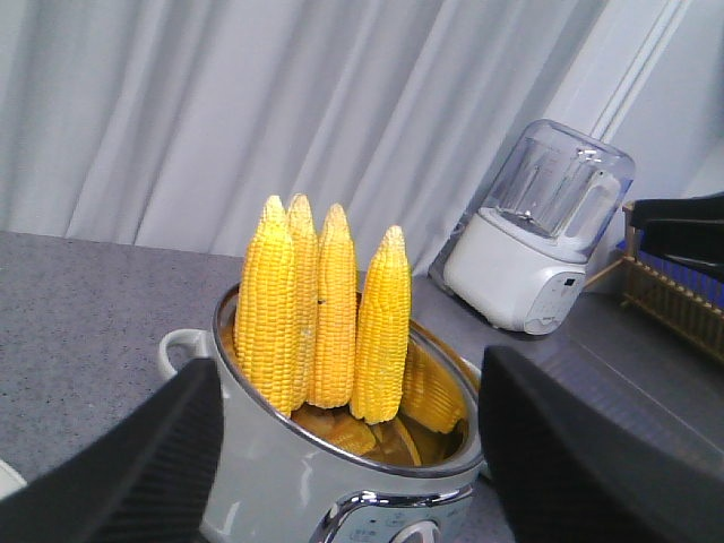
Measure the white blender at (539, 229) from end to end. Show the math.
Real size ≈ 35.7 cm
Opposite edges: (488, 319), (591, 138)
Apparent size = √((591 − 488)² + (319 − 138)²) = 208 px
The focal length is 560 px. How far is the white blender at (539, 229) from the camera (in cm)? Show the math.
Depth = focal length × real size / apparent size = 560 × 35.7 / 208 = 96.1 cm
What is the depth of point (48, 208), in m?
0.674
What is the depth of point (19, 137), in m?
0.618
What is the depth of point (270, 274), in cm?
41.7
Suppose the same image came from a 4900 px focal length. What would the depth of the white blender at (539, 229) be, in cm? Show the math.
Depth = focal length × real size / apparent size = 4900 × 35.7 / 208 = 841.0 cm
